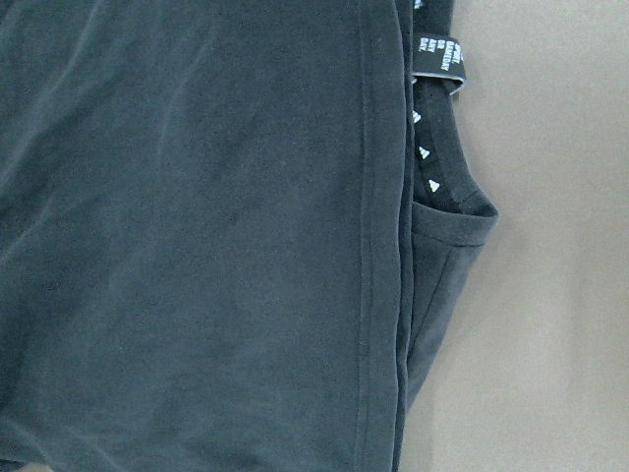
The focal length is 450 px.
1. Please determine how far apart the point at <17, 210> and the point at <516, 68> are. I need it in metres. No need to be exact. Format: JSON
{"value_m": 0.31}
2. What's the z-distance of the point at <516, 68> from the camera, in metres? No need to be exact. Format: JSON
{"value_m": 0.23}
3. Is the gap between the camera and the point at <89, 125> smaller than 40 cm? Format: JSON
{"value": true}
